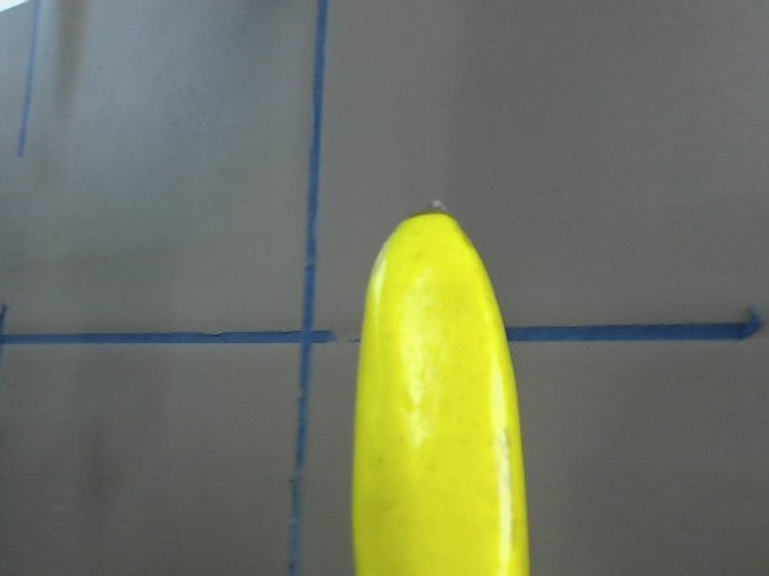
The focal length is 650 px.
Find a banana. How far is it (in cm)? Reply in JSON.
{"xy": [441, 544], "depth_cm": 12.5}
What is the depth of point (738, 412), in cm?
36.6
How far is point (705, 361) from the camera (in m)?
0.377
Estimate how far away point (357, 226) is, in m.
0.502
